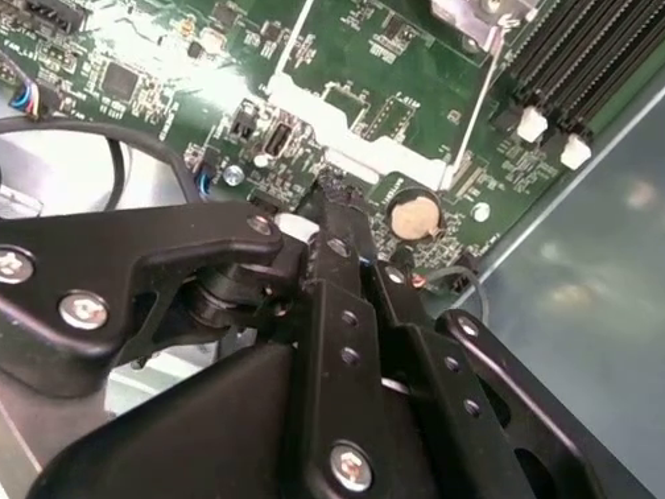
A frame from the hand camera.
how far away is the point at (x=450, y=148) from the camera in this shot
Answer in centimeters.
Approximately 20.2 cm.
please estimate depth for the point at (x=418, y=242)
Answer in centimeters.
Approximately 22.6 cm.
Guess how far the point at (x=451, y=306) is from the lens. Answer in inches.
Approximately 9.4 in.
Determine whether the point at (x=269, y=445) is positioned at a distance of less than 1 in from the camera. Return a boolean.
False
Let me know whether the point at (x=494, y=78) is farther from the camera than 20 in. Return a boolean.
False
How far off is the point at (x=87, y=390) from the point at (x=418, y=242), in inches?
Approximately 6.9 in.
